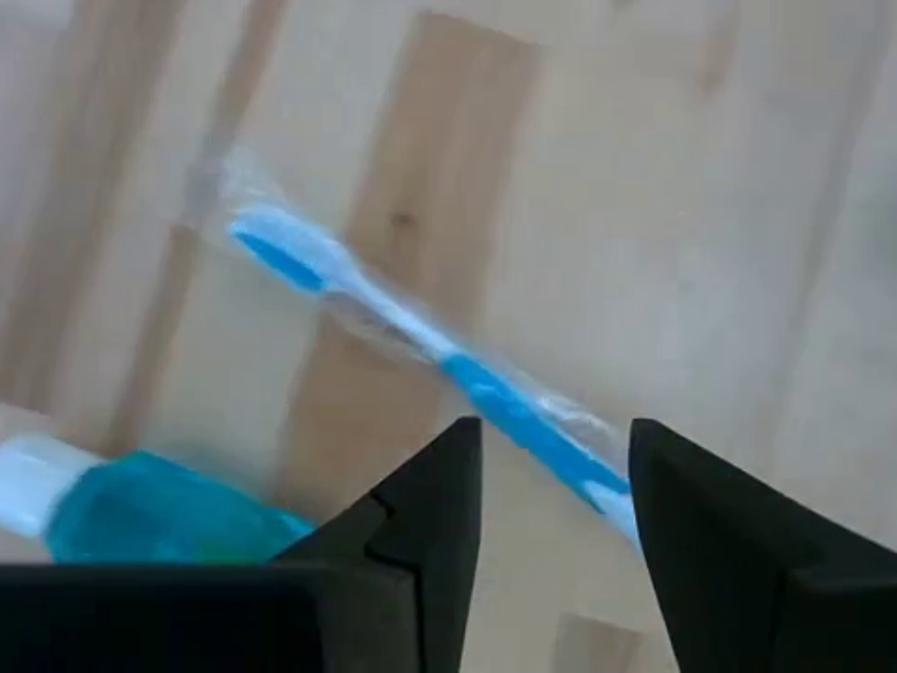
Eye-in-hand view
Would cropping away the left half of this picture keep the white cap at pixel (x=19, y=485) in view?
(A) no
(B) yes
Answer: (A)
Placing a thin print of this photo face down on a lightbox and looking down through the paper, which side would the white cap at pixel (x=19, y=485) appear on: right or left?
(A) right
(B) left
Answer: (A)
